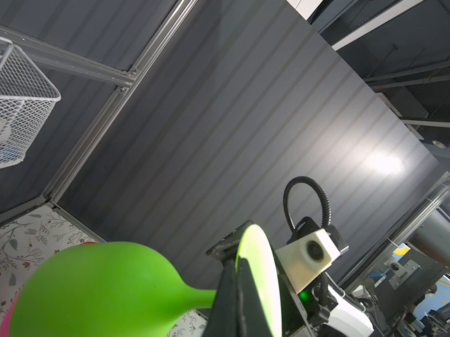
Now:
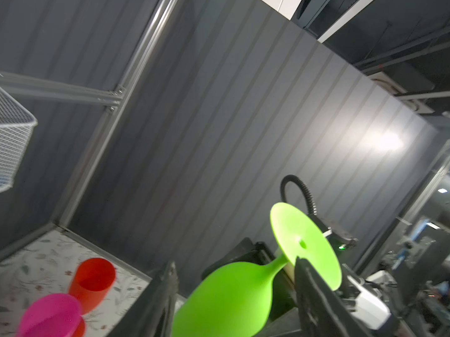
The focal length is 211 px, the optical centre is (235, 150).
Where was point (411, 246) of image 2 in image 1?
[397, 268]
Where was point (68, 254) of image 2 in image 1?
[59, 232]
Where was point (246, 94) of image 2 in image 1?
[262, 96]
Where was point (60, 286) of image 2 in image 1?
hidden
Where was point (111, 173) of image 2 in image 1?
[112, 154]
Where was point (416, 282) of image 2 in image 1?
[401, 304]
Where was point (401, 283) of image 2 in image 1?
[383, 302]
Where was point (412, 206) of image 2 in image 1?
[404, 230]
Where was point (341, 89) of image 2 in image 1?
[355, 107]
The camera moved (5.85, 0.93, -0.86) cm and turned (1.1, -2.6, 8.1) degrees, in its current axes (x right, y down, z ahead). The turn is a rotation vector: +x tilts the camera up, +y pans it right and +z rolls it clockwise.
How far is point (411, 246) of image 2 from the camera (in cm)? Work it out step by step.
In image 1: (397, 268)
Lens distortion: small, but non-square pixels can throw off triangulation
Estimated depth ~ 73.9 cm
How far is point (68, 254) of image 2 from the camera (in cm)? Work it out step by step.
In image 1: (59, 232)
Lens distortion: small, but non-square pixels can throw off triangulation
Estimated depth ~ 64.4 cm
